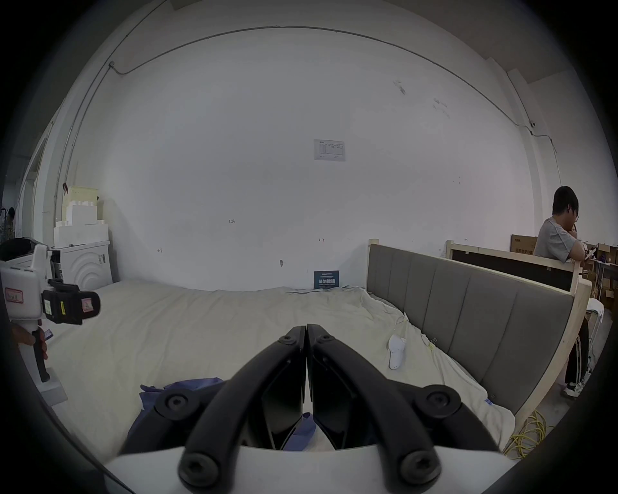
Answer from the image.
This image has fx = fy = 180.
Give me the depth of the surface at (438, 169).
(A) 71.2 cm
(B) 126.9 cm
B
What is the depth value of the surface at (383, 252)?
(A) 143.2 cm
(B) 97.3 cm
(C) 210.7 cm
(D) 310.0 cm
B
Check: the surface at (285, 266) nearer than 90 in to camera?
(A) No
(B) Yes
B
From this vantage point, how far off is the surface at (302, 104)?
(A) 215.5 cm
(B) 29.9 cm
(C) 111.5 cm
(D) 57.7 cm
C
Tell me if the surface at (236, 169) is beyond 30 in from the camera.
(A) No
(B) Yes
B
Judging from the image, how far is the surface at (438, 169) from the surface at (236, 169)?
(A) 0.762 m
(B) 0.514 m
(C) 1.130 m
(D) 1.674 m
D
